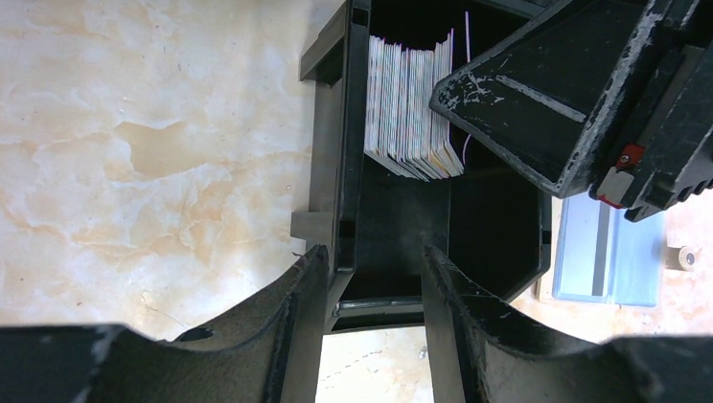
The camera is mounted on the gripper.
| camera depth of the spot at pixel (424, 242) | 27 cm |
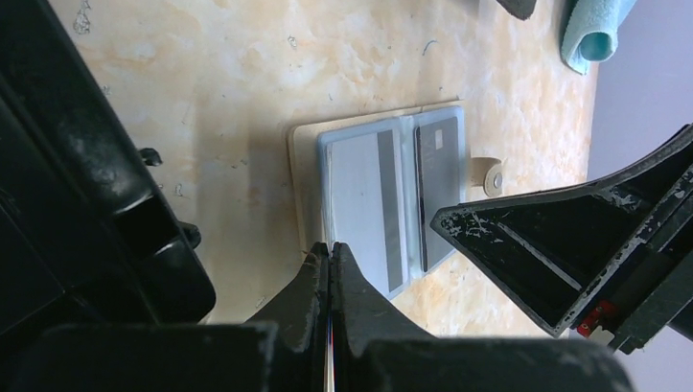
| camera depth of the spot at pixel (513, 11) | 26 cm |
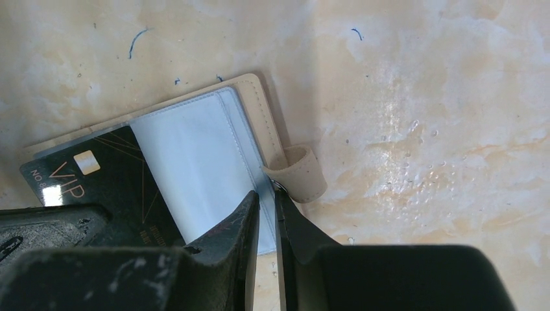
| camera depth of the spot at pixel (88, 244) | 15 cm |
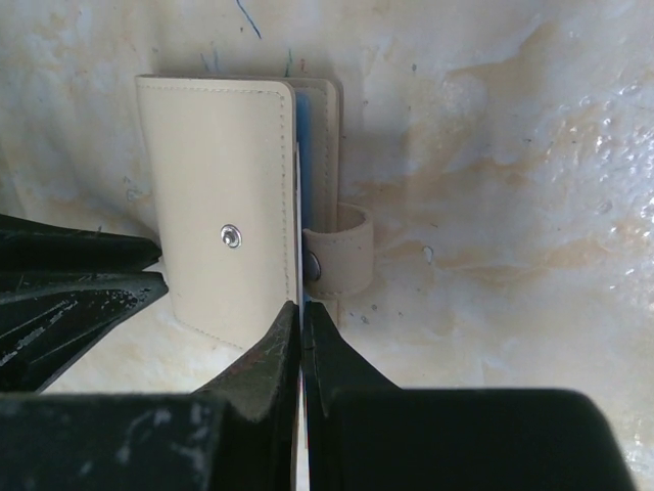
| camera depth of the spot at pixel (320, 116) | 14 cm |
